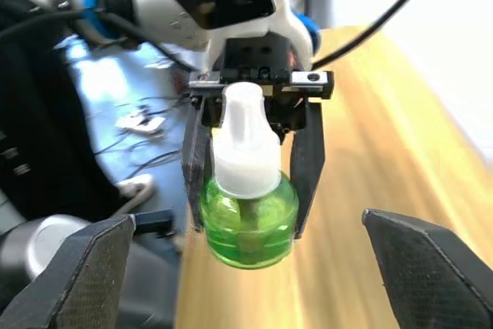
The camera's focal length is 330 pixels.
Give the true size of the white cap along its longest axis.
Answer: 4.2 cm
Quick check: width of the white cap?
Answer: 2.4 cm
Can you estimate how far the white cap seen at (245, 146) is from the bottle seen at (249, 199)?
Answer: 2.3 cm
